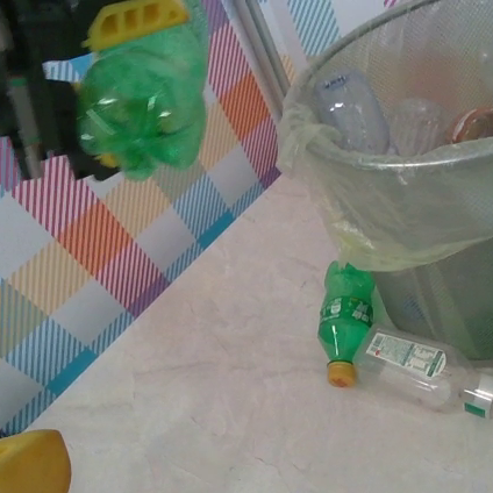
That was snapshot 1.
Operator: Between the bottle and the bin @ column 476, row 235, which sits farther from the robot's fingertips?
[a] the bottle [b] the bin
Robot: a
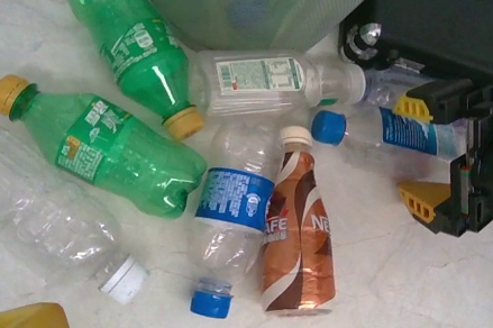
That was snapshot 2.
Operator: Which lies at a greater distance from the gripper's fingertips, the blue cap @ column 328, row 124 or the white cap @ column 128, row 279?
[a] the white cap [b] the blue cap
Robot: b
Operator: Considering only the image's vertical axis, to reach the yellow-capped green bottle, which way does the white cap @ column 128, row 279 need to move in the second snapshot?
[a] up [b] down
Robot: a
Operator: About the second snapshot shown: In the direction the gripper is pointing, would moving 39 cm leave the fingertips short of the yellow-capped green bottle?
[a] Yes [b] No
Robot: b
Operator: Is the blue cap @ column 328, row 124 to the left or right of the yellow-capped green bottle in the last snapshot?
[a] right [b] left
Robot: a
